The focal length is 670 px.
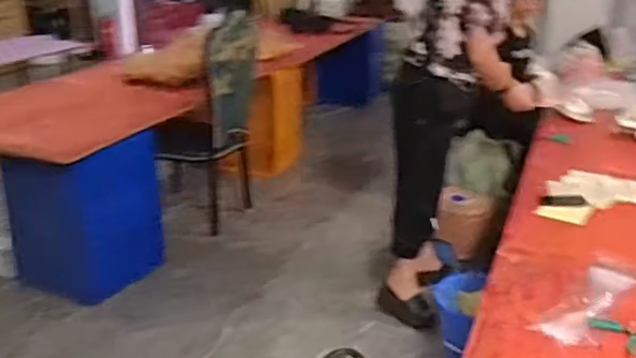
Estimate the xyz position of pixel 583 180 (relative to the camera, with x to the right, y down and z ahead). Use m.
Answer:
(0.969, 0.006, 2.386)

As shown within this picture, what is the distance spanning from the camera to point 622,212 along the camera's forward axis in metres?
2.24

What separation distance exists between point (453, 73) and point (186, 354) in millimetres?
1327

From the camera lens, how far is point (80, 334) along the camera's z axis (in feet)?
7.54

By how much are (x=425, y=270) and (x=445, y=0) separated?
3.282 ft

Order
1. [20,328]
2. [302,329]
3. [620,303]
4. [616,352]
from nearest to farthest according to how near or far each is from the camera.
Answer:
[616,352] → [620,303] → [20,328] → [302,329]

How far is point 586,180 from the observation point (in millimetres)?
2389

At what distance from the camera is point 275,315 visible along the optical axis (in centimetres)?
248.9

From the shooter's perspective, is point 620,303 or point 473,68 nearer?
point 620,303

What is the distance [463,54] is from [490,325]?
1038 mm

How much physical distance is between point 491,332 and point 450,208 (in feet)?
4.24

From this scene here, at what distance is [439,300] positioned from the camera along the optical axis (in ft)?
7.51

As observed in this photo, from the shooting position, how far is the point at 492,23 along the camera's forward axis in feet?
7.38

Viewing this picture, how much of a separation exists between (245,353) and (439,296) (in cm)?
71.2

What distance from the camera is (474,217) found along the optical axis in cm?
280.0

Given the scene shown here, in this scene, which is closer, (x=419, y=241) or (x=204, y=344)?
(x=204, y=344)

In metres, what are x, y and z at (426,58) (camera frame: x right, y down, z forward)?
(0.381, -0.424, 2.321)

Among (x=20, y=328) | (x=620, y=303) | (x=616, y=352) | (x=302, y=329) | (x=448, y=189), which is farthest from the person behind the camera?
(x=448, y=189)

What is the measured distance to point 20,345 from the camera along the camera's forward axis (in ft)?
7.42

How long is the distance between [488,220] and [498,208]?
0.07 meters

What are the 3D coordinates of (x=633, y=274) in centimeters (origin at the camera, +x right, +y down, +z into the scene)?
(85.9, 26.2, 178.4)

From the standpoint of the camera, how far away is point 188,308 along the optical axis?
2.38m
